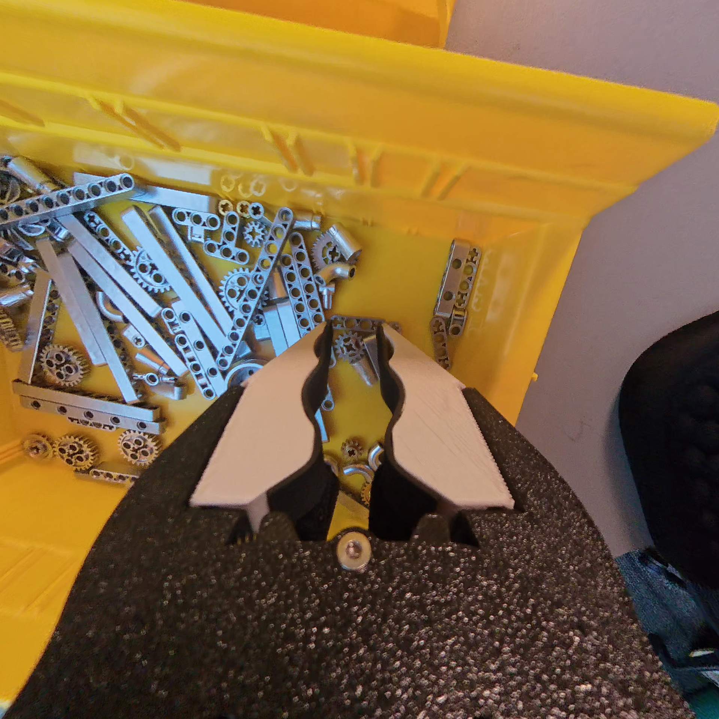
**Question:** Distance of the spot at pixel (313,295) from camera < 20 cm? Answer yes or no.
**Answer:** Yes.

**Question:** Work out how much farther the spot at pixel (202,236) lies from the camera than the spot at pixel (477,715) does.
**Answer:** Roughly 11.3 cm.

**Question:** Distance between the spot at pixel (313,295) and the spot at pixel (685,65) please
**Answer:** Roughly 19.5 cm.

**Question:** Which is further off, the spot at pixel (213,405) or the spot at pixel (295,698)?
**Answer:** The spot at pixel (213,405).

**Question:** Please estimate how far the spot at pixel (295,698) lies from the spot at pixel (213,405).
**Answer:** Roughly 6.7 cm.

